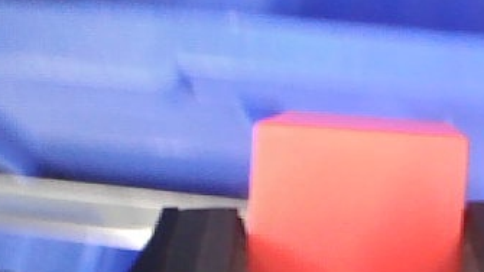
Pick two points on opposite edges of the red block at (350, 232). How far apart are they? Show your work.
Physical size ≈ 3.3 cm
Edge pixels: (246, 226), (461, 240)
Size in pixels = √((461 − 246)² + (240 − 226)²) = 215 px
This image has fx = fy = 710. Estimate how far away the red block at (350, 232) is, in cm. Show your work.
Depth = focal length × physical size ÷ size in pixels = 710 × 3.3 ÷ 215 = 10.9 cm
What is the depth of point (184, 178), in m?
0.329
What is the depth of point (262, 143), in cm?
11.1
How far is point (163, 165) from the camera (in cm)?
31.6
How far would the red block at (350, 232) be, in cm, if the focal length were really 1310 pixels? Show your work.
Depth = focal length × physical size ÷ size in pixels = 1310 × 3.3 ÷ 215 = 20.1 cm
